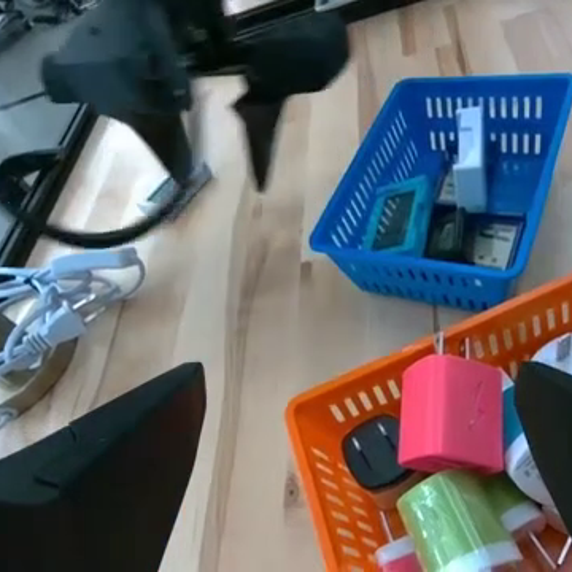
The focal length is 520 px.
A gripper closing on the pink-red cube at <450, 417> needs an opening of about 1.5 inches.
For the lime-green ribbed cylinder at <459, 520> versus the white bar at <467, 135>, the deeper object is the white bar.
Of the two, the teal block at <398, 221> and the pink-red cube at <450, 417>, the farther is the teal block.
The real-world distance between the teal block at <398, 221> and the white bar at <467, 135> is approximately 2.6 inches.
